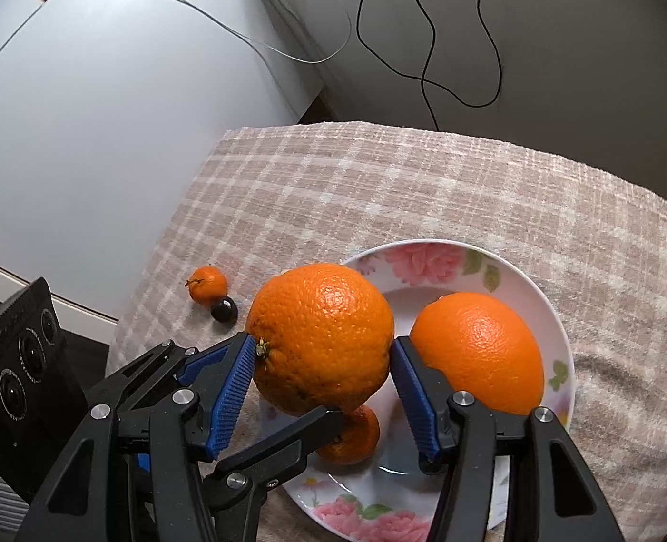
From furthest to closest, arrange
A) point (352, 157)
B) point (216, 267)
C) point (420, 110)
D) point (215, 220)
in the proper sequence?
1. point (420, 110)
2. point (215, 220)
3. point (216, 267)
4. point (352, 157)

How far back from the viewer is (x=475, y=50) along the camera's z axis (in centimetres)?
31.7

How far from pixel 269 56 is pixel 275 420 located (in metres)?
0.566

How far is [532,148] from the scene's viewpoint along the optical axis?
1.403 feet

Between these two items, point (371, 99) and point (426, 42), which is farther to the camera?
point (371, 99)

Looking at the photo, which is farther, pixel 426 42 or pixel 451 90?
pixel 451 90

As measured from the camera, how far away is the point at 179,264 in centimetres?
31.6

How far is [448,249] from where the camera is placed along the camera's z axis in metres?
0.155

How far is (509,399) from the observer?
8.9 cm

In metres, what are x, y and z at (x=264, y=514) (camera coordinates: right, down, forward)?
(-0.048, 0.182, 0.158)

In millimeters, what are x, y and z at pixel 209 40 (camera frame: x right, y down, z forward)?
(-194, -370, 329)

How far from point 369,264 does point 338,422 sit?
0.096 meters

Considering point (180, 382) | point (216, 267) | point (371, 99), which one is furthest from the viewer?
point (371, 99)

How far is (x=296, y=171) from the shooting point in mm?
285

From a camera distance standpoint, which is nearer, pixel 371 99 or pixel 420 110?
pixel 420 110

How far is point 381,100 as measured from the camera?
51.5 cm

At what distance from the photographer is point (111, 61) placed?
0.228 metres

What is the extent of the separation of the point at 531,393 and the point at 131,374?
213 millimetres

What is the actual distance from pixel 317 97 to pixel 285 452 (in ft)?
2.279

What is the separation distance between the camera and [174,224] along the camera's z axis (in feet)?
1.171

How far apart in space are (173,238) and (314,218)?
0.706 feet

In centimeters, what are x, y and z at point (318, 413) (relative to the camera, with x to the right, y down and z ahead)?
(-0.5, 5.3, 9.9)

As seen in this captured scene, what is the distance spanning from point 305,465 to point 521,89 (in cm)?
55.3
